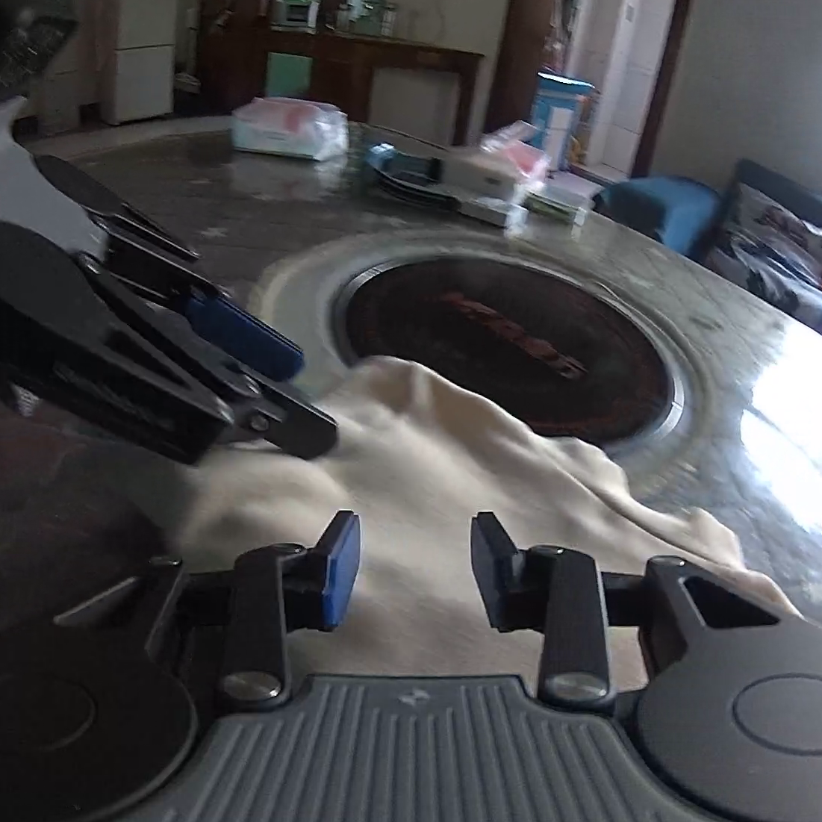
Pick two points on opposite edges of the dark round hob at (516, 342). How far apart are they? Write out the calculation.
Real size ≈ 23.8 cm
Edges: (352, 281), (671, 401)
Size in the image = √((671 - 352)² + (401 - 281)²) = 341 px
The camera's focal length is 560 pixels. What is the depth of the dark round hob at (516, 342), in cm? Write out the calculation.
Distance = focal length · real size / size in the image = 560 · 23.8 / 341 = 39.1 cm
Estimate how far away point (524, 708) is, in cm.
4.9
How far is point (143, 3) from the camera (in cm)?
301.3
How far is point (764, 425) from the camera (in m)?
0.326
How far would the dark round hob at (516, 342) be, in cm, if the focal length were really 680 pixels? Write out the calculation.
Distance = focal length · real size / size in the image = 680 · 23.8 / 341 = 47.5 cm
